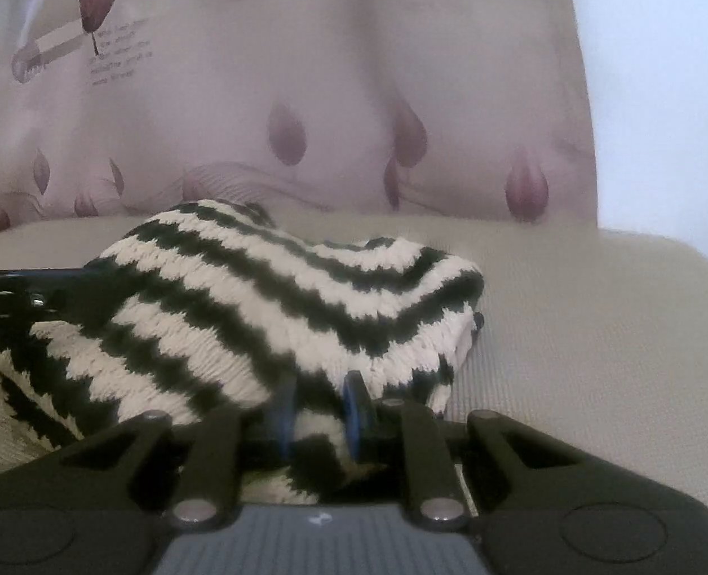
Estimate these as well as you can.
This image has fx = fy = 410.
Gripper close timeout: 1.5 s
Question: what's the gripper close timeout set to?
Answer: 1.5 s

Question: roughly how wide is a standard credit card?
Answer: A standard credit card is about 85.6 mm wide.

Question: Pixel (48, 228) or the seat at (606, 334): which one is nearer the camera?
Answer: seat at (606, 334)

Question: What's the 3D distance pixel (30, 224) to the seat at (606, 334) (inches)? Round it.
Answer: 36

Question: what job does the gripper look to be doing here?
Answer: handling a knitted item

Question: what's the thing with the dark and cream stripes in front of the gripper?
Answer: It's a piece of knitted fabric, possibly a sweater.

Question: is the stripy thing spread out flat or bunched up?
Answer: bunched up

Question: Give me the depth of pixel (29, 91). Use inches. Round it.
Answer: 21

